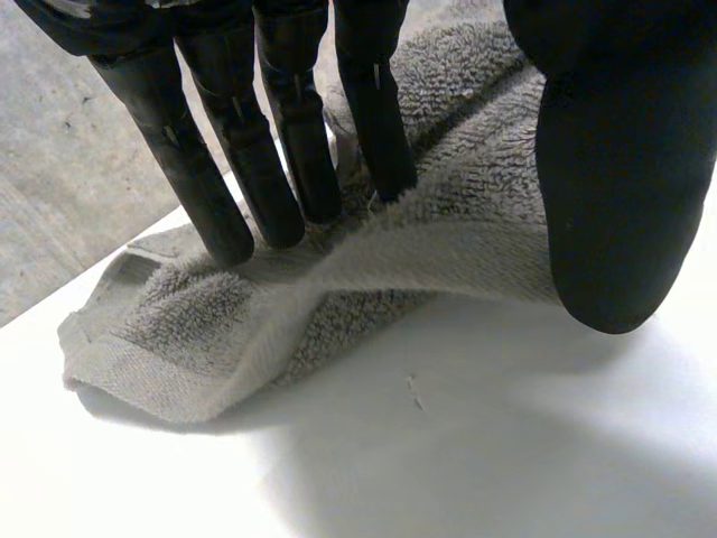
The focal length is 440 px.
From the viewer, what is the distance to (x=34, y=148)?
1.678 feet

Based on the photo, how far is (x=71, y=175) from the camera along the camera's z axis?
0.536 meters

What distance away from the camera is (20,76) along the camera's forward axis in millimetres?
499

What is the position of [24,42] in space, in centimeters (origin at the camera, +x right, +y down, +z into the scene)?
(-38.3, -26.3, 49.9)

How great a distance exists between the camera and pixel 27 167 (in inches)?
20.00

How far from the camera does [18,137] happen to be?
502mm

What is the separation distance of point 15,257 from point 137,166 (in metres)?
0.179

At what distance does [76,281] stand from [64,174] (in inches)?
5.22

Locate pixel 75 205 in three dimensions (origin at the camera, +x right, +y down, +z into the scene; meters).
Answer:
(-0.352, -0.083, 0.541)

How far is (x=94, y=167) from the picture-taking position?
551mm

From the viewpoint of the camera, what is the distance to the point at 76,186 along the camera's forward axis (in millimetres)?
540

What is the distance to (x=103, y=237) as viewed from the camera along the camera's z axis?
0.563 m

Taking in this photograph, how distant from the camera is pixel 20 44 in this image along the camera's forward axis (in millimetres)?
497

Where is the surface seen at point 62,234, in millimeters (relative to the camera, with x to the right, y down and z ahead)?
(-365, -47, 535)
